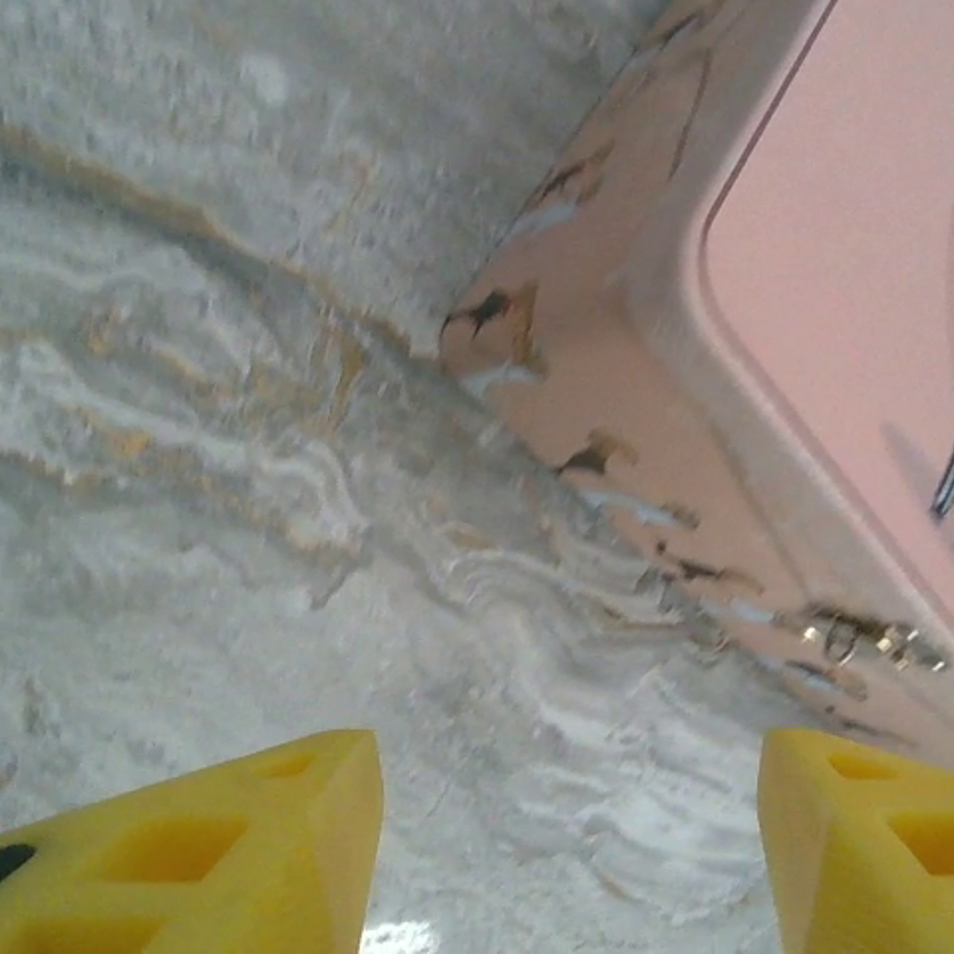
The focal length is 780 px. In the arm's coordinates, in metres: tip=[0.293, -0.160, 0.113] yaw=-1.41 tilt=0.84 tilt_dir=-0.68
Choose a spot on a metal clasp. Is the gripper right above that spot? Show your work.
Metal clasp: pixel (841, 631)
Where the gripper would land: (279, 665)
Error right in the image ≈ 0.128 m
Error up in the image ≈ 0.003 m
Image right, in the arm's axes = (cos(yaw), sin(yaw)) = (cos(-1.41), sin(-1.41)) = (0.160, -0.987)
Image up, in the arm's axes = (-sin(yaw), cos(yaw)) = (0.987, 0.160)
Move = error right × image right + error up × image up = 0.128 × (0.160, -0.987) + 0.003 × (0.987, 0.160) = (0.023, -0.126) m
New position = tip + move = (0.293, -0.160) + (0.023, -0.126) = (0.316, -0.286) m
Distance to move = √(0.023² + (-0.126)²) = 0.128 m
Lined up (within 0.02 m)? 0.128 ≥ 0.02, so no
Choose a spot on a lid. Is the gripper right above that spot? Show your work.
Lid: pixel (921, 277)
Where the gripper would land: (279, 665)
Error right in the image ≈ 0.109 m
Error up in the image ≈ 0.087 m
Image right, in the arm's axes = (cos(yaw), sin(yaw)) = (cos(-1.41), sin(-1.41)) = (0.160, -0.987)
Image up, in the arm's axes = (-sin(yaw), cos(yaw)) = (0.987, 0.160)
Move = error right × image right + error up × image up = 0.109 × (0.160, -0.987) + 0.087 × (0.987, 0.160) = (0.103, -0.094) m
New position = tip + move = (0.293, -0.160) + (0.103, -0.094) = (0.396, -0.254) m
Distance to move = √(0.103² + (-0.094)²) = 0.139 m
Lined up (within 0.02 m)? 0.139 ≥ 0.02, so no
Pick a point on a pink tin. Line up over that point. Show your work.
Pink tin: pixel (815, 313)
Where the gripper would land: (279, 665)
Error right in the image ≈ 0.069 m
Error up in the image ≈ 0.071 m
Image right, in the arm's axes = (cos(yaw), sin(yaw)) = (cos(-1.41), sin(-1.41)) = (0.160, -0.987)
Image up, in the arm's axes = (-sin(yaw), cos(yaw)) = (0.987, 0.160)
Move = error right × image right + error up × image up = 0.069 × (0.160, -0.987) + 0.071 × (0.987, 0.160) = (0.081, -0.057) m
New position = tip + move = (0.293, -0.160) + (0.081, -0.057) = (0.374, -0.217) m
Distance to move = √(0.081² + (-0.057)²) = 0.099 m
Already lined up (within 0.02 m)? 0.099 ≥ 0.02, so no
